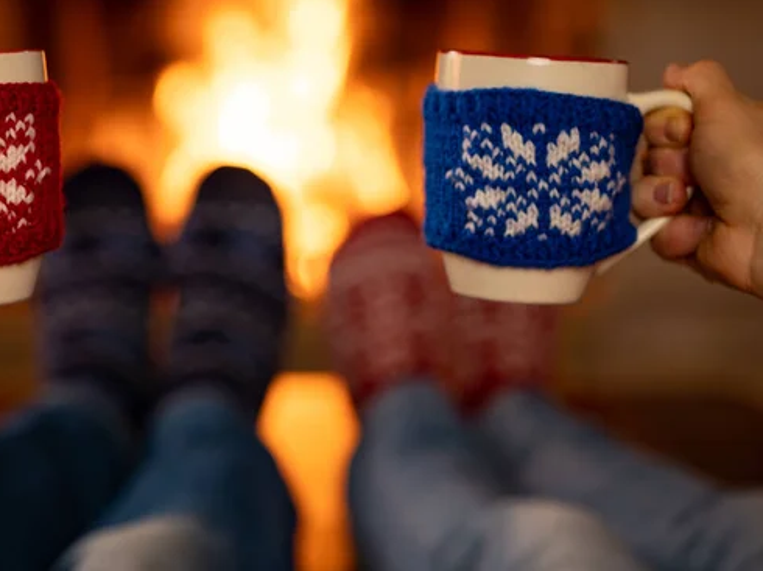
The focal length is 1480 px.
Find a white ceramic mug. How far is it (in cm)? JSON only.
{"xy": [558, 83], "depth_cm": 59.4}
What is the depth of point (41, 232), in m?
0.60
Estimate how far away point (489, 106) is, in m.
0.59
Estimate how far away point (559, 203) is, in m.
0.60
